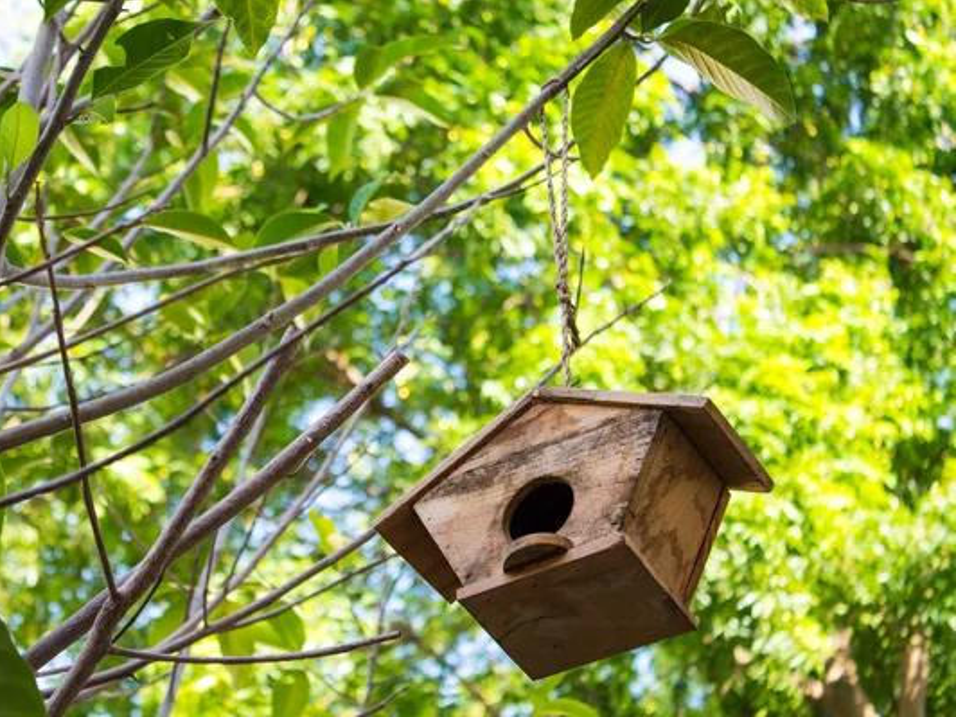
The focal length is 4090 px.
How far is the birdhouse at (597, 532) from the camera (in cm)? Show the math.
Opposite edges: (482, 628), (709, 400)
Actual size: about 20.4 cm
Size in pixels = sqrt((709 - 482)^2 + (628 - 400)^2) = 322 px
Distance = focal length * actual size / size in pixels = 4090 * 20.4 / 322 = 259.1 cm
